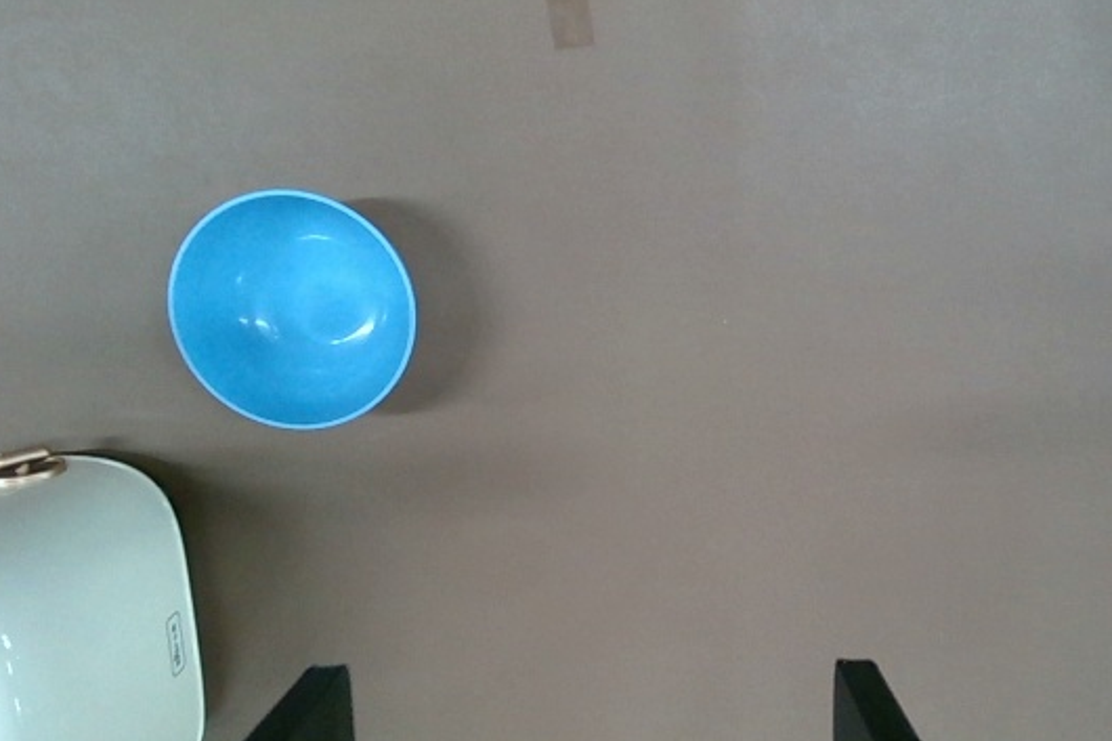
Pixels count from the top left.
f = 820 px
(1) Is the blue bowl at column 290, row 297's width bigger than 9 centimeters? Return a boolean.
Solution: True
